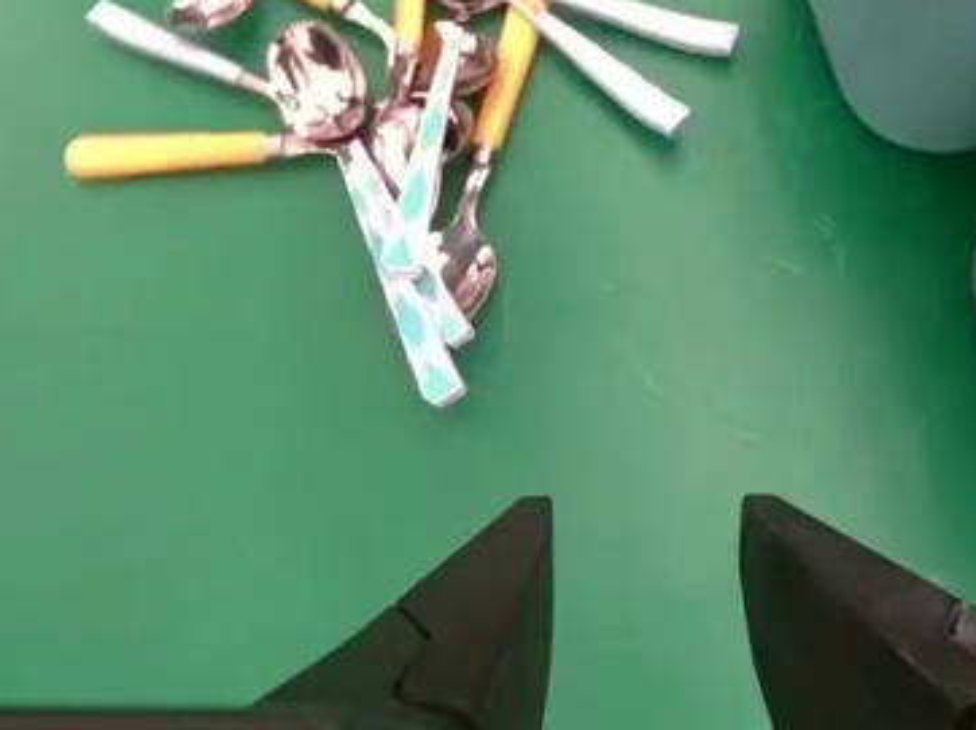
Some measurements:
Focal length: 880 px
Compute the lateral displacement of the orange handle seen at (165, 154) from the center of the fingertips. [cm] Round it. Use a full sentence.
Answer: Seen from the wrist camera, the orange handle seen at (165, 154) is offset from the fingertips by 19cm to the left.
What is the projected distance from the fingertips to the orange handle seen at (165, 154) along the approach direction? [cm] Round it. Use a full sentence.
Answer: In the gripper's forward direction, the gap from the tips to the orange handle seen at (165, 154) measures 31cm.
